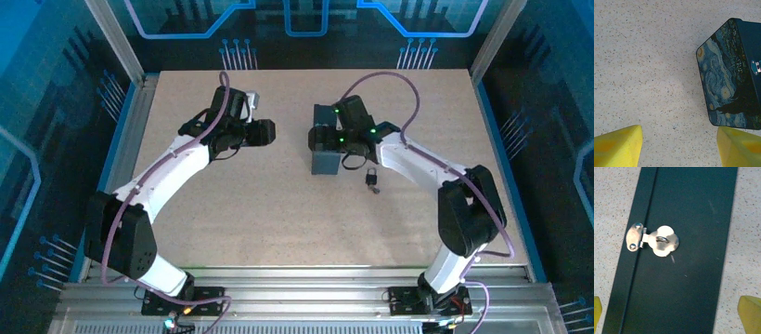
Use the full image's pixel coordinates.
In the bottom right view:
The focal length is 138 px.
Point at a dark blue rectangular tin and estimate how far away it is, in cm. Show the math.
Position in the image: (694, 219)
Edges: (622, 243), (723, 259)
Size in the image = √((723 − 622)² + (259 − 243)²) = 102 px
Actual size ≈ 7.4 cm
Distance from the camera = focal length × actual size ÷ size in the image = 138 × 7.4 ÷ 102 = 10.0 cm
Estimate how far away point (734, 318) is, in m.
0.187
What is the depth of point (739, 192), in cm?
21.4
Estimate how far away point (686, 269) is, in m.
0.093
